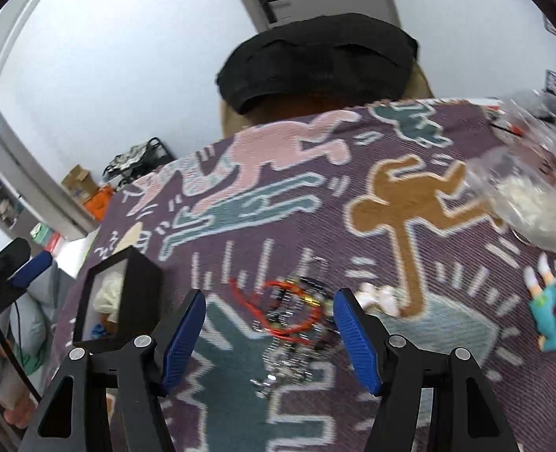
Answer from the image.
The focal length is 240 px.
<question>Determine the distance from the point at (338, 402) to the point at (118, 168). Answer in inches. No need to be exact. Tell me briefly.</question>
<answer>The point at (338, 402) and the point at (118, 168) sit about 81 in from each other.</answer>
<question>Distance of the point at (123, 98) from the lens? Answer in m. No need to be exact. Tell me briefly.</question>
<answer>Relative to the camera, the point at (123, 98) sits at a depth of 1.36 m.</answer>
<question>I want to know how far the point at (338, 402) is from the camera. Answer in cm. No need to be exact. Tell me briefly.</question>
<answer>Looking through the camera, the point at (338, 402) is about 14 cm away.</answer>
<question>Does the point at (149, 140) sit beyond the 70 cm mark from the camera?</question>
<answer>yes</answer>
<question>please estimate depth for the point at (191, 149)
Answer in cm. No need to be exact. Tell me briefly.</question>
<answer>The estimated depth of the point at (191, 149) from the camera is 178 cm.</answer>
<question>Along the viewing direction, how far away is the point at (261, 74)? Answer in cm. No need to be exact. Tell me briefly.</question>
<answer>The point at (261, 74) is at a depth of 46 cm.</answer>
